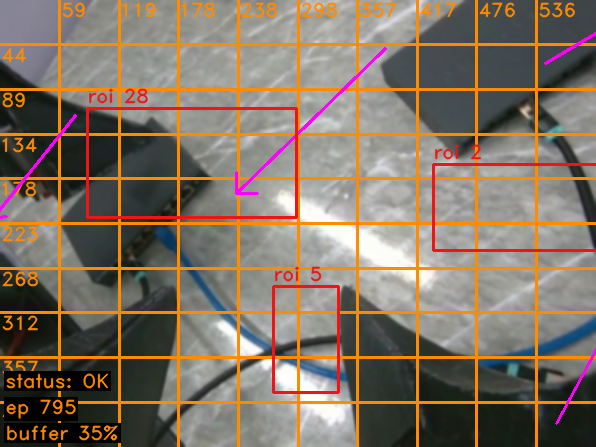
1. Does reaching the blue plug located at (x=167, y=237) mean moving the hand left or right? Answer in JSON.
{"estimate": "left"}
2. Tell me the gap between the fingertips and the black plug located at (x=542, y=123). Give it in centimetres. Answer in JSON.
{"estimate_cm": 25.9}
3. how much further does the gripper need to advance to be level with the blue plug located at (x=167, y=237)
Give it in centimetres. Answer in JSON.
{"estimate_cm": 17.8}
